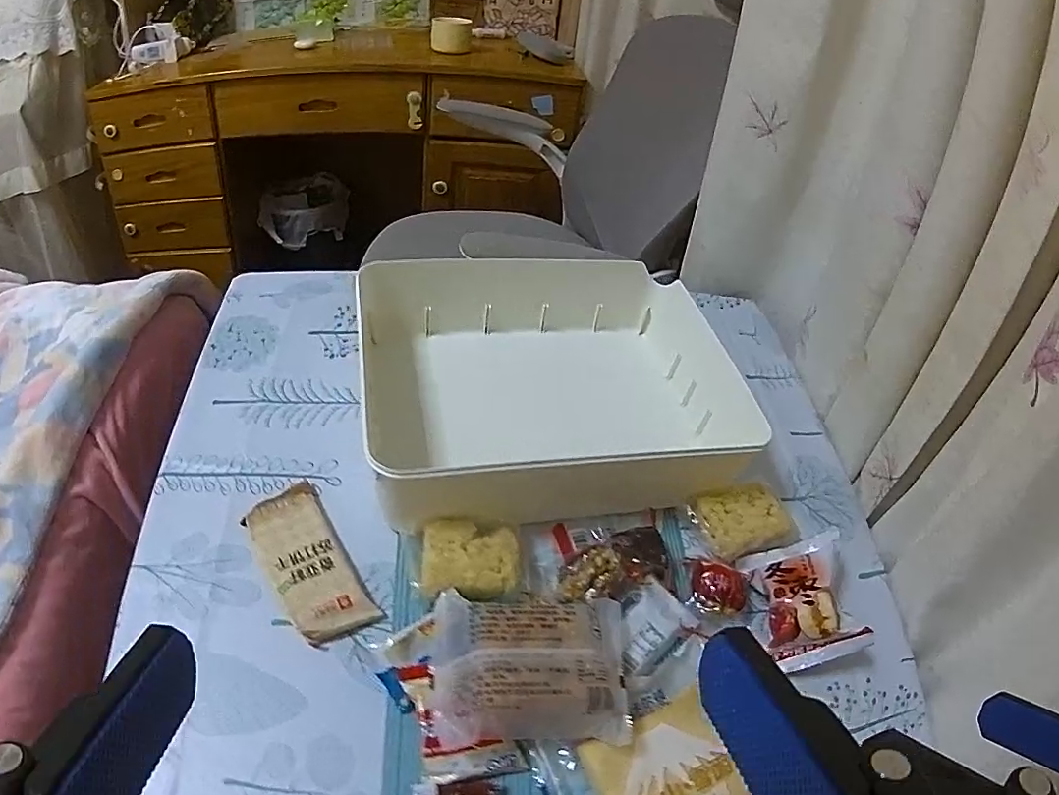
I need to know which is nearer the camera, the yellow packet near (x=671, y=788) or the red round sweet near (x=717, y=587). the yellow packet
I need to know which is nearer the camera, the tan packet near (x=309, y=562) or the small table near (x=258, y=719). the small table
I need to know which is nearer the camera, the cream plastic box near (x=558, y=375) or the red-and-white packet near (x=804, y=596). the red-and-white packet
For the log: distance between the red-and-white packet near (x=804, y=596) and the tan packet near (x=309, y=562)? 35.5 cm
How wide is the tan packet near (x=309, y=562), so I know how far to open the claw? 5.9 cm
